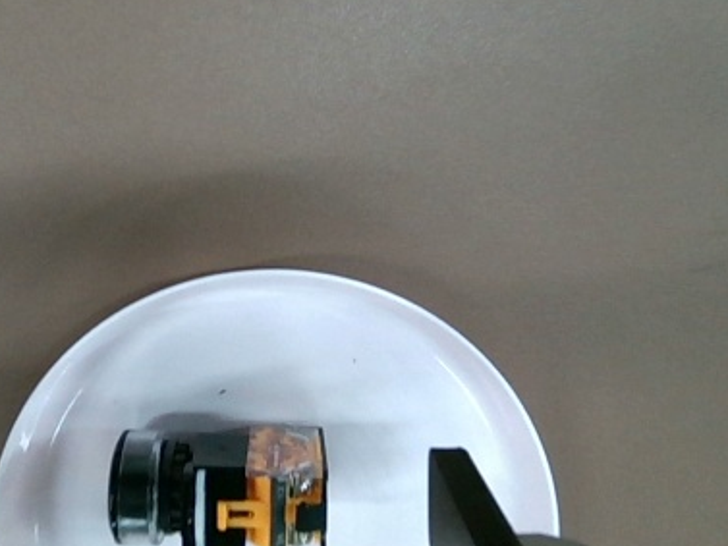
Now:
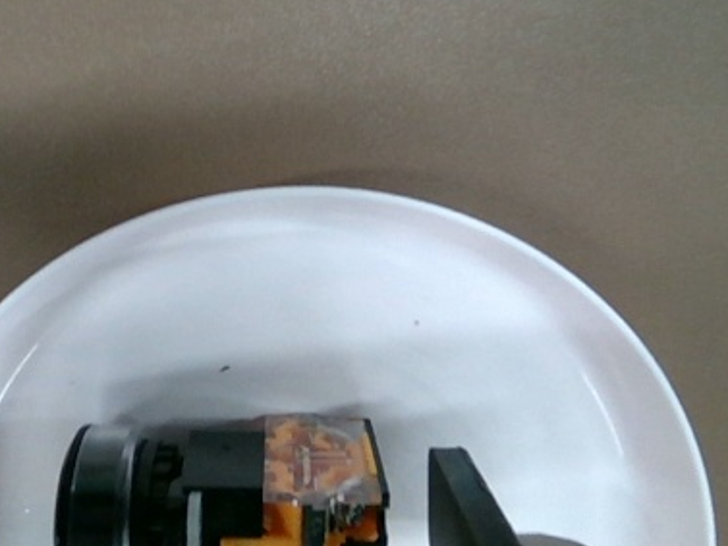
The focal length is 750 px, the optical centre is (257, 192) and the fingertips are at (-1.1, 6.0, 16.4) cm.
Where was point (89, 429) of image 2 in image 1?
[129, 432]
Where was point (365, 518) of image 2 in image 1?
[314, 488]
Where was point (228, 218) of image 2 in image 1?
[229, 289]
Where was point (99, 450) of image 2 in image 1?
[136, 446]
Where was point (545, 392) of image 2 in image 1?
[444, 409]
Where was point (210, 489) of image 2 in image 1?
[211, 467]
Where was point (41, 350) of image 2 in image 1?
[96, 378]
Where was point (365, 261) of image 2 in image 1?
[323, 319]
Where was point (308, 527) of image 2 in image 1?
[274, 494]
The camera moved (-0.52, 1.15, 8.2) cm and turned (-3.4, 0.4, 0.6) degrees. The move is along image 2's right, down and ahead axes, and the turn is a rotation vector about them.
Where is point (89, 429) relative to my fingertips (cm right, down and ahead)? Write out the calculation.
Match in image 1: (129, 432)
Lens distortion: small
With the camera's turn undone = (129, 432) rotated by (3.4, -0.4, -0.6) degrees = (128, 385)
Disparity in y = 385 - 429 = -44 px
Pixels from centre = 385 - 192 = 193 px
Depth = (focal length · move down - pixels from centre · move ahead) / disparity = (750 · 1.15 - 193 · 8.2) / (-44) = (862.5 - 1582.6) / (-44) = -720.1 / (-44) = 16.4 cm
Right of the camera = (x - centre x) · depth / focal length = (89 - 257) · 16.4 / 750 = -3.7 cm
Down from the camera = (y - centre y) · depth / focal length = (429 - 192) · 16.4 / 750 = 5.2 cm
Offset = (right, down, depth) - fingertips = (-3.7, 5.2, 16.4) - (-1.1, 6.0, 16.4) = (-2.6, -0.8, 0.0) cm
If I closed now, would that point be between the fingertips? maybe
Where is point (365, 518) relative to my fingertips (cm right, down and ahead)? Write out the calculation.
Match in image 1: (314, 488)
Lens distortion: small
With the camera's turn undone = (314, 488) rotated by (3.4, -0.4, -0.6) degrees = (310, 437)
Disparity in y = 437 - 518 = -81 px
Pixels from centre = 437 - 192 = 245 px
Depth = (focal length · move down - pixels from centre · move ahead) / disparity = (750 · 1.15 - 245 · 8.2) / (-81) = (862.5 - 2009) / (-81) = -1146.5 / (-81) = 14.2 cm
Right of the camera = (x - centre x) · depth / focal length = (365 - 257) · 14.2 / 750 = 2.0 cm
Down from the camera = (y - centre y) · depth / focal length = (518 - 192) · 14.2 / 750 = 6.2 cm
Offset = (right, down, depth) - fingertips = (2.0, 6.2, 14.2) - (-1.1, 6.0, 16.4) = (3.1, 0.2, -2.2) cm
If I closed now, would that point be between the fingertips? maybe
